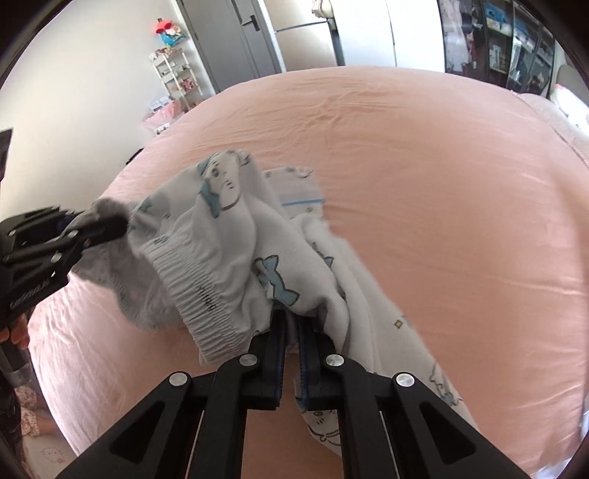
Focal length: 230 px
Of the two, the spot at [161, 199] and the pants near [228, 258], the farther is the spot at [161, 199].
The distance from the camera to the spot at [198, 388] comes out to 6.4 centimetres.
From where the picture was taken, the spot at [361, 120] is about 33.9 centimetres away.
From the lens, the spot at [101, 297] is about 23.4 centimetres away.
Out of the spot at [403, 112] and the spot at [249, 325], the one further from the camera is the spot at [403, 112].
